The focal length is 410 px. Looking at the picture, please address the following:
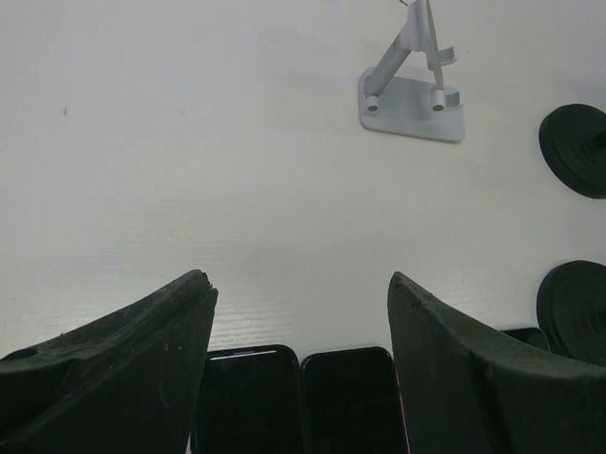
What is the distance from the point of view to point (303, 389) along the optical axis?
28.7 centimetres

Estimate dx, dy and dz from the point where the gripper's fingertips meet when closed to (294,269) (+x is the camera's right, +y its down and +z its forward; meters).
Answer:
(-0.005, 0.015, 0.176)

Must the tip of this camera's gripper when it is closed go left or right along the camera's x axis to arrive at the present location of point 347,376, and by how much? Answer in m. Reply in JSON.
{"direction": "right", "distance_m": 0.034}

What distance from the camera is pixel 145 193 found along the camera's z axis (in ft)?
1.056

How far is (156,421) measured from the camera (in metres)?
0.097

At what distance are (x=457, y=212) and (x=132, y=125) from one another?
0.970ft

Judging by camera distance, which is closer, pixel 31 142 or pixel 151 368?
pixel 151 368

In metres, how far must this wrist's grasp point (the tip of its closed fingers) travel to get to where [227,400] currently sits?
0.166

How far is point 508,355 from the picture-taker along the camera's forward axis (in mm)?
73

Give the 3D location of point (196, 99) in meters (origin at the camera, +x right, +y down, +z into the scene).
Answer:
(-0.093, -0.112, 0.362)

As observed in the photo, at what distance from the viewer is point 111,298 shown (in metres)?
0.289

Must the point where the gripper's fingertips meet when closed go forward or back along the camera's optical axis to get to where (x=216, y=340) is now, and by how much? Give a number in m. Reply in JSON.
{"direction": "forward", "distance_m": 0.144}

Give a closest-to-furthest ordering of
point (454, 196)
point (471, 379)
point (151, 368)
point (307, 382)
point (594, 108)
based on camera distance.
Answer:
point (471, 379) → point (151, 368) → point (307, 382) → point (454, 196) → point (594, 108)

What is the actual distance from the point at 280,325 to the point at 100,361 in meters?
0.240

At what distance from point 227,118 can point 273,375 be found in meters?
0.218

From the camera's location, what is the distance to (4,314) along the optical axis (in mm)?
272

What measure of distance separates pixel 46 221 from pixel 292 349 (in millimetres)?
200

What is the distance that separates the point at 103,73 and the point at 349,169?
227 millimetres

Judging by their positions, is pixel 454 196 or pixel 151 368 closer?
pixel 151 368

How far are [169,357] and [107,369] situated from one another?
31mm

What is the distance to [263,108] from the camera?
1.227ft

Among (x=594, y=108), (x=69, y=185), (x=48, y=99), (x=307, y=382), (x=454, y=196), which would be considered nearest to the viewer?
(x=307, y=382)

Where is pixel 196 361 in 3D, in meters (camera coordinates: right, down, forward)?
(-0.033, 0.042, 0.128)

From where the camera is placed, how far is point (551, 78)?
1.566 feet

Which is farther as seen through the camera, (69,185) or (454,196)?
(454,196)

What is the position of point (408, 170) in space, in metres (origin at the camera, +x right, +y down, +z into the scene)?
(0.099, -0.053, 0.384)

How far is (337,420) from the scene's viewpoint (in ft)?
0.932
